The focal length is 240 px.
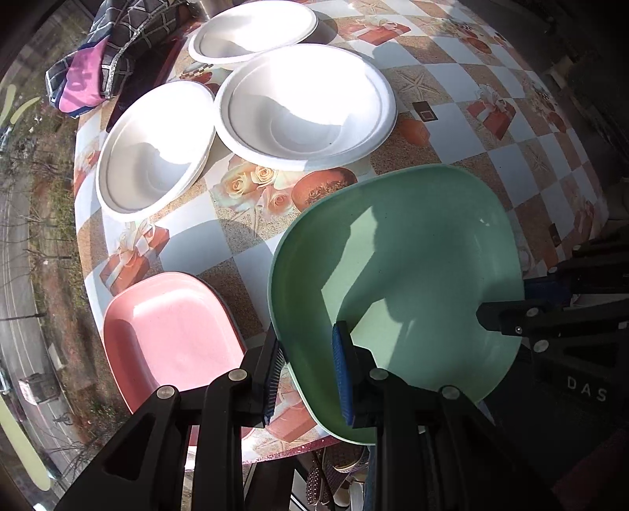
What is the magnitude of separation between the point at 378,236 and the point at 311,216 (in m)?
0.038

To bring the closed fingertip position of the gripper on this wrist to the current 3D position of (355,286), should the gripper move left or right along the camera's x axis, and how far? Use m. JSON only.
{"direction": "right", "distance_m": 0.026}

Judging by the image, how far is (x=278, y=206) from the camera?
19.4 cm

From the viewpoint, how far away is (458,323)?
0.131 m

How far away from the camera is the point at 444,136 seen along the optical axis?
0.190 m

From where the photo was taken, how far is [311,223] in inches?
4.61

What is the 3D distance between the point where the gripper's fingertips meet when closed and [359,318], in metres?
0.030

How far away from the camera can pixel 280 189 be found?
0.194 meters

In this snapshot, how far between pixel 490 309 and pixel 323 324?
0.105 metres

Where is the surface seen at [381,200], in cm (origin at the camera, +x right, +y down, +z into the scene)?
(3.8, -3.5, 11.8)

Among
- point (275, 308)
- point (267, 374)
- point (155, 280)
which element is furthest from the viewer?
point (155, 280)

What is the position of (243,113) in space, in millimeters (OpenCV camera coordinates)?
(-58, -137, 178)

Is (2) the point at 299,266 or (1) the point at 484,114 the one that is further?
(1) the point at 484,114

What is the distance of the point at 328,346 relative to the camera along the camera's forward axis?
131 mm

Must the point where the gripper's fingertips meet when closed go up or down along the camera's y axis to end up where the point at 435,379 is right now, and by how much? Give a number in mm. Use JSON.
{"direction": "down", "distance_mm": 39}

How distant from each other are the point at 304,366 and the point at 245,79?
0.237m

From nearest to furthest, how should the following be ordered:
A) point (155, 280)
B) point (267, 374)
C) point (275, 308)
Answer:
point (267, 374) → point (275, 308) → point (155, 280)

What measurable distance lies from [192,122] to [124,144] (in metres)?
0.088

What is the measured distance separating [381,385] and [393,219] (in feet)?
0.278

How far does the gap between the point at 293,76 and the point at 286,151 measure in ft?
0.281

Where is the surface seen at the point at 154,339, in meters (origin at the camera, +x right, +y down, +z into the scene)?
(-0.149, 0.070, 0.191)

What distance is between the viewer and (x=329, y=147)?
0.191 meters

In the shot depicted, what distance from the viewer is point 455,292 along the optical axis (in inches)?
5.14

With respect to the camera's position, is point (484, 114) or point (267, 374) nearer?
point (267, 374)

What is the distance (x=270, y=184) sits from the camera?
195 mm

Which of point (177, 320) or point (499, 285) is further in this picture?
point (177, 320)

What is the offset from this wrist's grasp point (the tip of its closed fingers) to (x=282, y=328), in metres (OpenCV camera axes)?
(-0.013, -0.005, -0.016)
